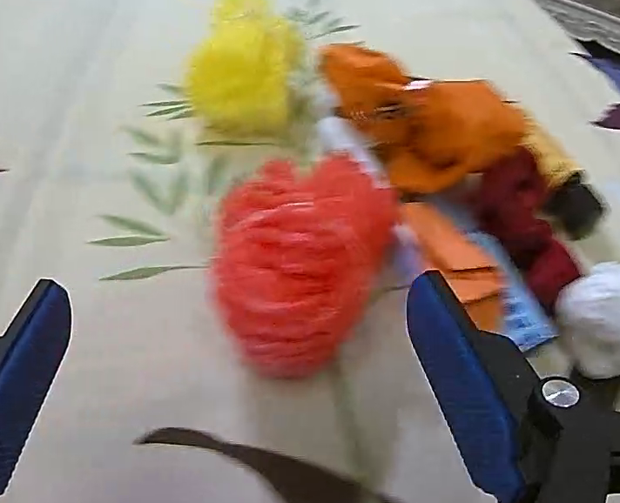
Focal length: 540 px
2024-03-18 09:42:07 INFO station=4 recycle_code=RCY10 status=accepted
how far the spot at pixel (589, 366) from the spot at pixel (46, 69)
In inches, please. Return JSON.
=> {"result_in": 12.5}
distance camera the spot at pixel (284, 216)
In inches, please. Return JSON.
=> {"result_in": 6.0}
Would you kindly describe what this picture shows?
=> A gripper with two dark blue jaws is over a pale, leaf-patterned cloth holding a fluffy red bundle, a fluffy yellow bundle, and a pile of orange, dark red, white and other coloured items.
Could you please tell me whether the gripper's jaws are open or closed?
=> The gripper's jaws are open.
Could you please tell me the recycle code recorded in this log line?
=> RCY10
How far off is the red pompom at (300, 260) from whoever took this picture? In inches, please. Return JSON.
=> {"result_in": 5.7}
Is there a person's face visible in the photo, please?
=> No, there isn't.
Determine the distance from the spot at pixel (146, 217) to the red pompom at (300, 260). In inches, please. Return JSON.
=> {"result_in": 3.6}
